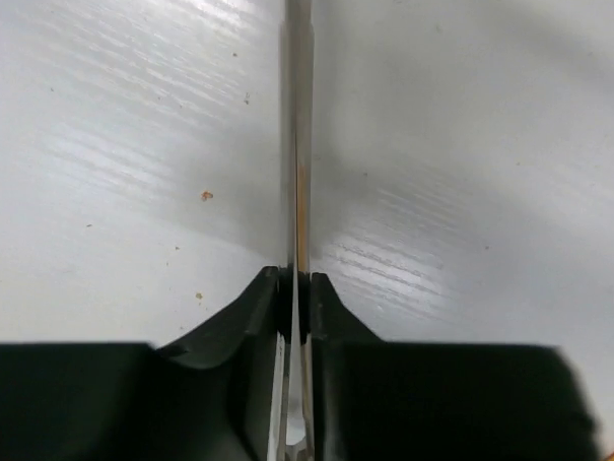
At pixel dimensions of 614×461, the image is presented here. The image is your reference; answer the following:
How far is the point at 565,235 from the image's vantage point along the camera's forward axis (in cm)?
15.5

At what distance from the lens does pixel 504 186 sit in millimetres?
145

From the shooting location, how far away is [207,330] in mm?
88

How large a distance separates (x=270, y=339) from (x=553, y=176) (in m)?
0.117

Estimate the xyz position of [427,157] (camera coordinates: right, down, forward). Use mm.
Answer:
(43, -26, 140)

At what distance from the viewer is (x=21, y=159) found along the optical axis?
0.140 metres

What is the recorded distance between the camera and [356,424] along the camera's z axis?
0.106ft

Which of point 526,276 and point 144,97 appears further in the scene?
point 526,276

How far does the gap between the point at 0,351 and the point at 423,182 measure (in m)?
0.133

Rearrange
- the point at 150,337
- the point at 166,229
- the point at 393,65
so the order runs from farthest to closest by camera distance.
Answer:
the point at 150,337 > the point at 166,229 > the point at 393,65

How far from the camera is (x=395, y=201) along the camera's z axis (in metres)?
0.148

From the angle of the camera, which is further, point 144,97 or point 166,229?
point 166,229

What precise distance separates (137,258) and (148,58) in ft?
0.246

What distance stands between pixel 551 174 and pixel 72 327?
204 mm

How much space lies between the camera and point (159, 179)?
0.143 meters

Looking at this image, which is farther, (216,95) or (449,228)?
(449,228)

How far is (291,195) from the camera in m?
0.147

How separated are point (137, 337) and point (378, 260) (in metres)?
0.111

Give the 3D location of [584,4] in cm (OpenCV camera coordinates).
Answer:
(8.4, -6.8, 11.9)

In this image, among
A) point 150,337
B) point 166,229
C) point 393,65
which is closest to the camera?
point 393,65

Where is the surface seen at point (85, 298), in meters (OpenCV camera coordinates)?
(-0.093, 0.028, 0.166)

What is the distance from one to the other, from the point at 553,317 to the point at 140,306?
0.590 ft

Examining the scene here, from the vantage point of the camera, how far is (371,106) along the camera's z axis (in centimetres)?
13.2
